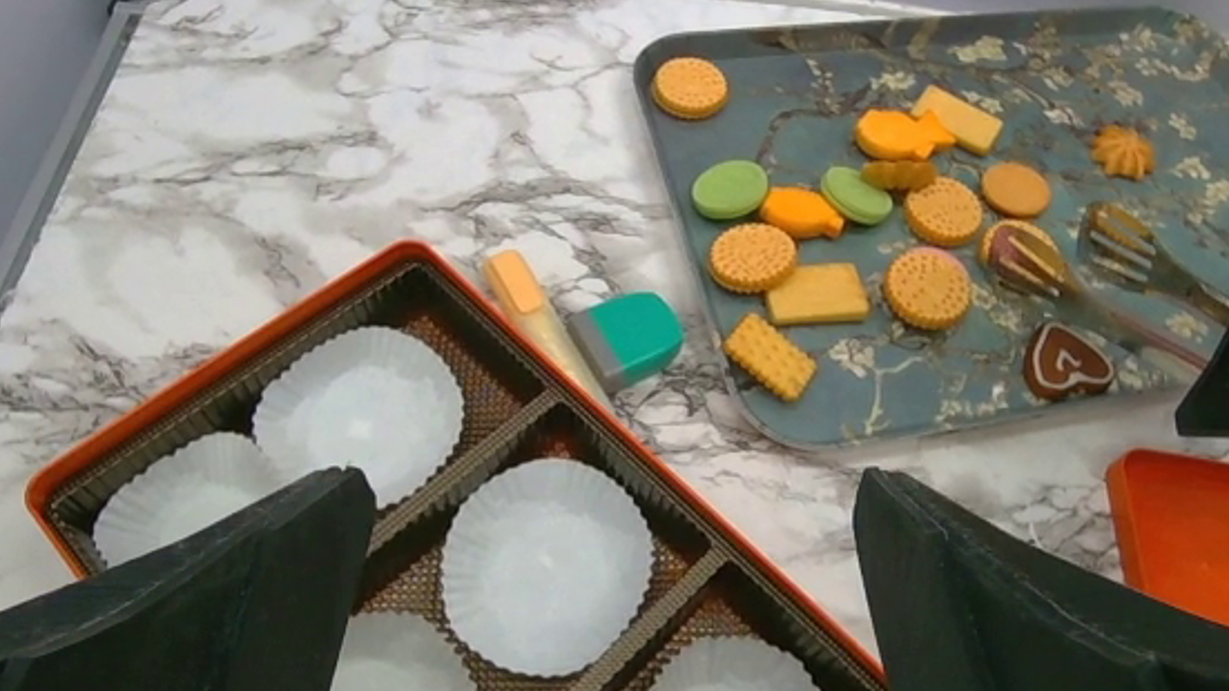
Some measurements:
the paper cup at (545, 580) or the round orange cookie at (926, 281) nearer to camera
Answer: That's the paper cup.
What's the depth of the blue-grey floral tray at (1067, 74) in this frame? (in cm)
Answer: Looks like 62.0 cm.
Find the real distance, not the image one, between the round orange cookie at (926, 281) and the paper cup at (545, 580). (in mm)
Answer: Roughly 264 mm.
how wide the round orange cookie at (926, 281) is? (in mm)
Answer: roughly 50 mm
